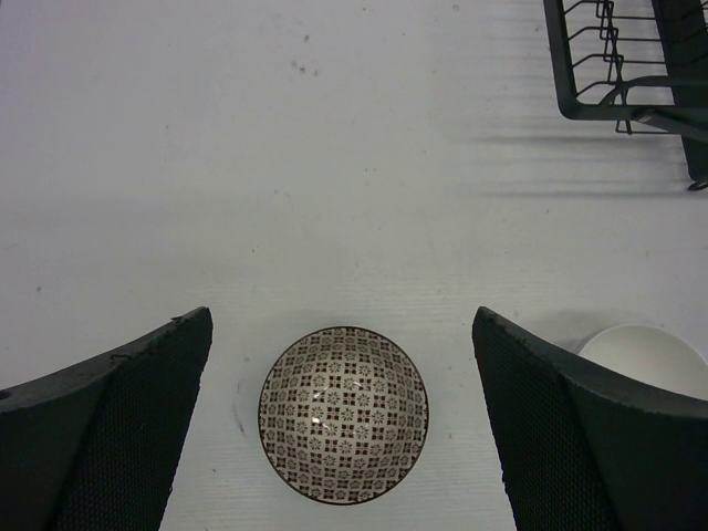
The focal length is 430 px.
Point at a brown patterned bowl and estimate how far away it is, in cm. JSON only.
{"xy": [343, 408], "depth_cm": 34.2}
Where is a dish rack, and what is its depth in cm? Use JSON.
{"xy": [631, 58], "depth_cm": 45.3}
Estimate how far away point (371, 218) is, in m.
0.401
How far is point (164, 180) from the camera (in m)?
0.400
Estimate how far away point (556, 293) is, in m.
0.394
